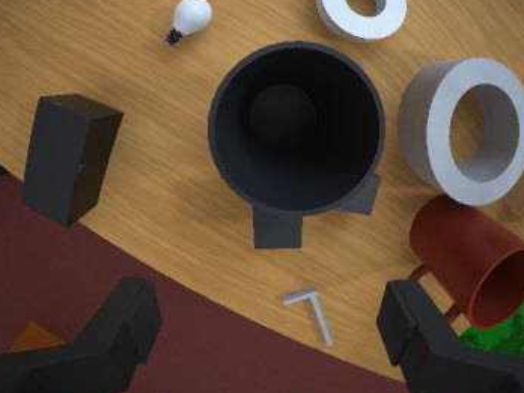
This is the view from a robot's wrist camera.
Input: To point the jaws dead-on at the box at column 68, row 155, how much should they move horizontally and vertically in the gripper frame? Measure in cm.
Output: I'd say 13.7 centimeters to the left and 2.4 centimeters up.
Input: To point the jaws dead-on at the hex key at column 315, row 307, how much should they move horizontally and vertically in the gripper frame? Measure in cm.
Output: I'd say 4.4 centimeters to the right and 13.8 centimeters down.
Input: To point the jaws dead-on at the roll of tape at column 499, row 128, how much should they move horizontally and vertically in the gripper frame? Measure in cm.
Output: I'd say 19.7 centimeters to the right and 4.5 centimeters up.
